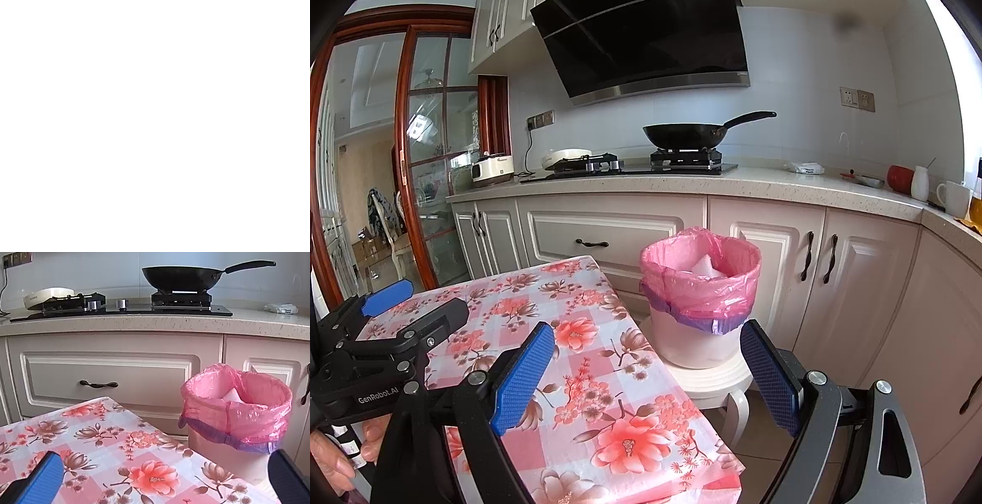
From where this photo was taken, how far away is the point at column 76, row 398?
A. 3.90 metres B. 8.57 metres C. 0.81 metres D. 1.78 metres
Answer: C
Judging from the image, how far is the point at column 112, row 492 from the point at column 96, row 270?
A. 2.32 metres B. 9.08 metres C. 1.17 metres D. 4.59 metres
Answer: C
Depth check: which is nearer the camera, the point at column 188, row 298 or the point at column 96, row 270?
A. the point at column 188, row 298 B. the point at column 96, row 270
Answer: A
What is the true 3D distance from the point at column 154, row 328 to the point at column 76, row 398?
A. 0.37 metres B. 0.66 metres
Answer: A
What depth does the camera see the point at column 112, row 492 at?
A. 0.18 metres B. 0.58 metres C. 0.33 metres D. 0.10 metres
Answer: C
Tell me whether the point at column 284, row 442 is closer to the camera than the point at column 252, row 277.
A. No B. Yes
Answer: B
How distant is the point at column 252, row 277 from the point at column 284, row 442?
A. 0.49 metres B. 0.79 metres C. 0.30 metres
Answer: B
Please report the distance between the lens and the point at column 154, row 328.
A. 0.98 metres B. 0.65 metres
Answer: B
